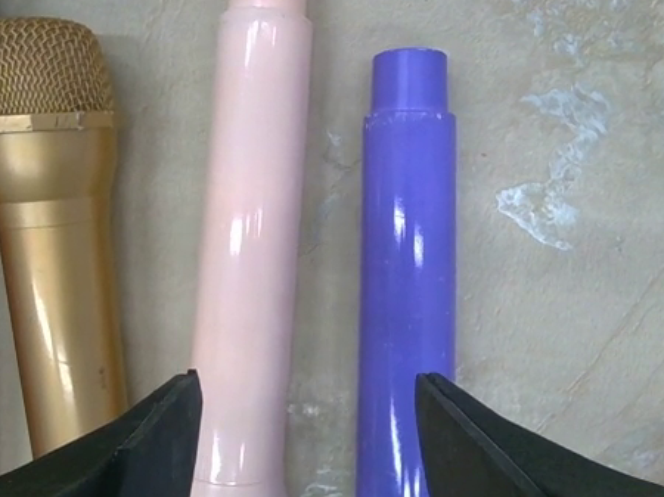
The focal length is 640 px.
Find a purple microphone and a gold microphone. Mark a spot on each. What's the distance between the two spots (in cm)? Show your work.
Purple microphone: pixel (409, 124), depth: about 20.5 cm
Gold microphone: pixel (39, 105), depth: about 18.7 cm
Offset in the image plane: about 11.1 cm
Depth offset = 20.5 - 18.7 = 1.8 cm
Distance = sqrt(offset in the image plane^2 + depth offset^2) = sqrt(11.1^2 + 1.8^2) = 11.2 cm
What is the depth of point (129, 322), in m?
0.24
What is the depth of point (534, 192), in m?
0.23
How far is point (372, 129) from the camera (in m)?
0.21
